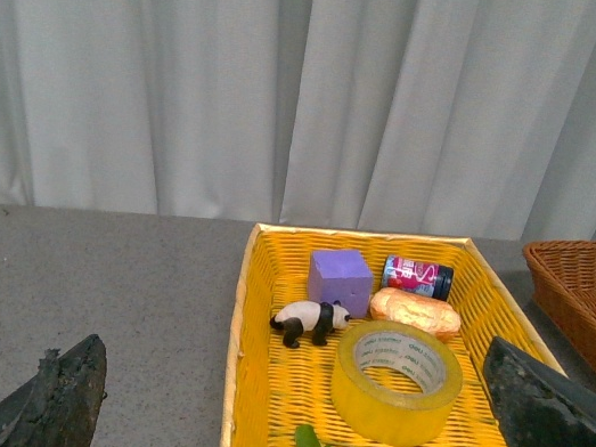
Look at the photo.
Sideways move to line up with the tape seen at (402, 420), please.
right 11.6 cm
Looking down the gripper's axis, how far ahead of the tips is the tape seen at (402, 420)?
18.0 cm
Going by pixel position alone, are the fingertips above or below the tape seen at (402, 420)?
above
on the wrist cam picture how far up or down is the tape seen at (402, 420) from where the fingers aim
down 22.7 cm
